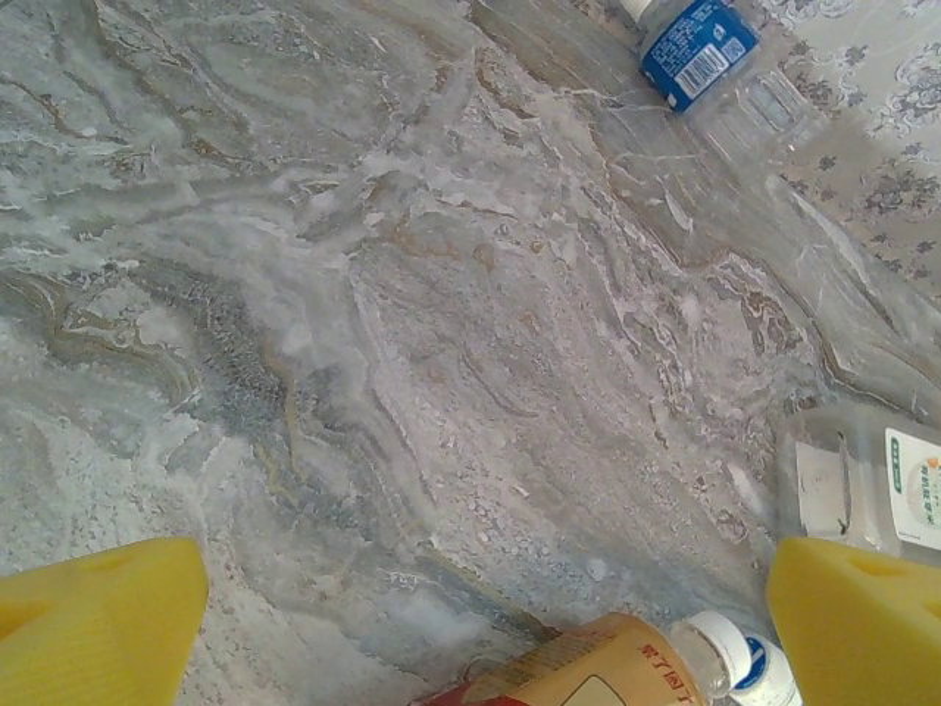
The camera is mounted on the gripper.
Prompt: Wedging a spacer between the tan bottle at pixel (x=588, y=669) and the white label at pixel (x=915, y=489), should it be placed just left or right of the tan bottle at pixel (x=588, y=669) in the image?
Response: right

Prompt: If the white label at pixel (x=915, y=489) got shoved away from the tan bottle at pixel (x=588, y=669), would it move to the right from the camera's view?
Response: yes

Prompt: To push the blue-labelled bottle at pixel (x=699, y=52) toward the gripper, which side of it should your hand go on, right or left, as seen from the camera?
Response: right

Prompt: Scanning the photo from top to bottom, do you reach the blue-labelled bottle at pixel (x=699, y=52) after the white label at pixel (x=915, y=489)?
Response: no

Prompt: Viewed upside down, would the tan bottle at pixel (x=588, y=669) look lower in the photo than the white label at pixel (x=915, y=489)?
Response: no

Prompt: Dragging both straight at the camera, does the blue-labelled bottle at pixel (x=699, y=52) reach it after the tan bottle at pixel (x=588, y=669)?
Response: yes

